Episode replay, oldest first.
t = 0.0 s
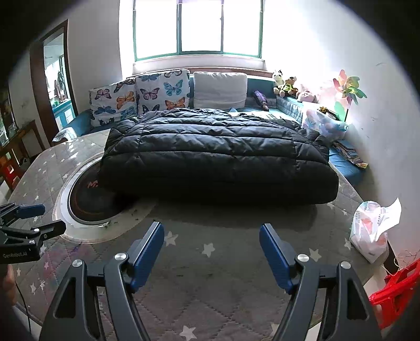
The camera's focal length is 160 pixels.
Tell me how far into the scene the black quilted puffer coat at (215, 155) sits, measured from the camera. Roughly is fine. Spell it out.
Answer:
Two hundred thirteen millimetres.
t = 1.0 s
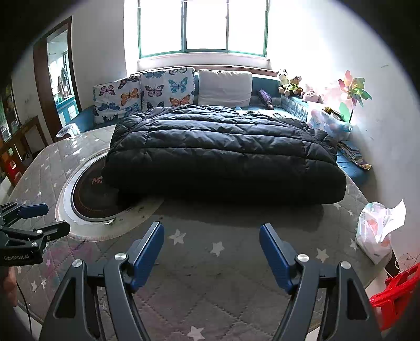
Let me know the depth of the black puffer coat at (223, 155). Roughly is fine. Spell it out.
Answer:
Two hundred seven millimetres.
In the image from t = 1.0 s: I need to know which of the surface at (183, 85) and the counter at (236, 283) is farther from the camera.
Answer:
The surface at (183, 85).
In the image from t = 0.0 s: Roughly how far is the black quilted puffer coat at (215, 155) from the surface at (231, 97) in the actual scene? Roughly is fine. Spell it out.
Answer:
One thousand three hundred eighty-one millimetres.
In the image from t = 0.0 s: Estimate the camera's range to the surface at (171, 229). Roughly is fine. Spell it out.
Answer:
Two hundred seven millimetres.
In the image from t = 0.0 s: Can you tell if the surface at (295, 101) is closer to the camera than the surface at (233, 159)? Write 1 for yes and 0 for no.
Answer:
0
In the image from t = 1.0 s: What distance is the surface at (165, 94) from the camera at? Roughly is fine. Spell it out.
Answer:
One thousand two hundred fifty-five millimetres.
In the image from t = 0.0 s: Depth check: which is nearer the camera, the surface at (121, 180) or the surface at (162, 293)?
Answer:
The surface at (162, 293).
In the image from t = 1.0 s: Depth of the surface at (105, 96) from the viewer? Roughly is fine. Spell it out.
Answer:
One thousand one hundred nineteen millimetres.
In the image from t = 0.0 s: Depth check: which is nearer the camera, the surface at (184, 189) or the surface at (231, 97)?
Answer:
The surface at (184, 189).
